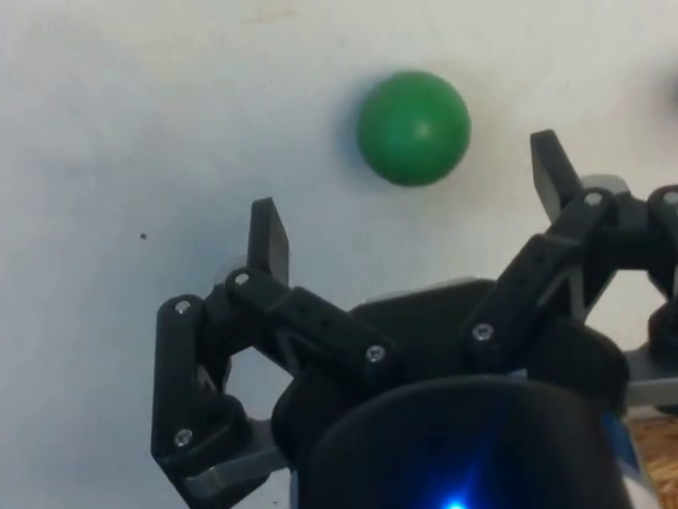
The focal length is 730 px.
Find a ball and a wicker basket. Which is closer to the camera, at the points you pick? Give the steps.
Ball: at (413, 130), depth: about 26.6 cm
Wicker basket: at (666, 439), depth: about 36.9 cm
Comparison: 26.6 < 36.9
Closer: ball
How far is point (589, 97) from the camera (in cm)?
30.0
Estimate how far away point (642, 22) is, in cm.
28.4
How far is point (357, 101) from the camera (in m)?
0.300
